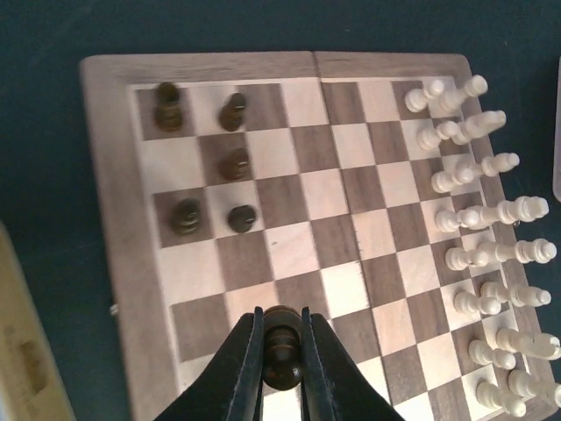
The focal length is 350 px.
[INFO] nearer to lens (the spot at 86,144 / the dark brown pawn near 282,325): The dark brown pawn near 282,325
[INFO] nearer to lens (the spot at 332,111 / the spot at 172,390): The spot at 172,390
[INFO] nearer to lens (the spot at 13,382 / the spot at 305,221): The spot at 13,382
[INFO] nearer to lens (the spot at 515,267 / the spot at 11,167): The spot at 11,167
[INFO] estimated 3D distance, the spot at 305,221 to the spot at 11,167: 7 in
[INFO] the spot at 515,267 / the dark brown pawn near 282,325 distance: 10 in
